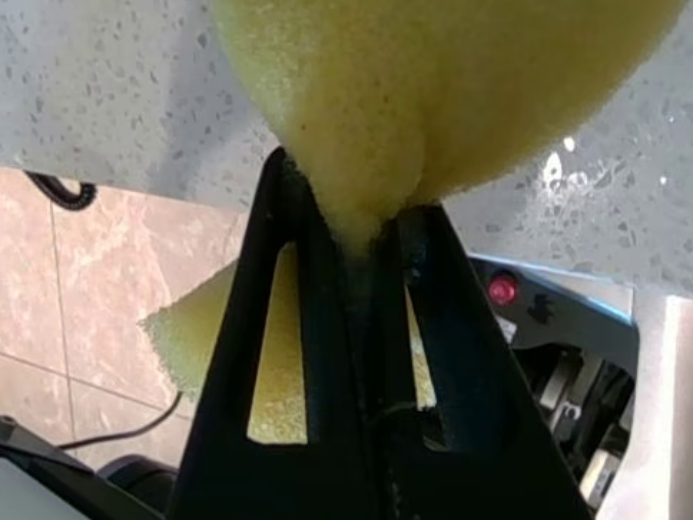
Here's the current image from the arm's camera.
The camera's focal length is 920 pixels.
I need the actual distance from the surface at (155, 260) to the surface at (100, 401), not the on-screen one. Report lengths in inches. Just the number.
13.6
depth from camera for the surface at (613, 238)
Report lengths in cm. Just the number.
24.3
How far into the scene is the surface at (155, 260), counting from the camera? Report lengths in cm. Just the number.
150.4
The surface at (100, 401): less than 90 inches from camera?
Yes.
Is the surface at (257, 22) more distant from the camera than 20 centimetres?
No.
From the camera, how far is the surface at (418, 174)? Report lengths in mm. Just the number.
102
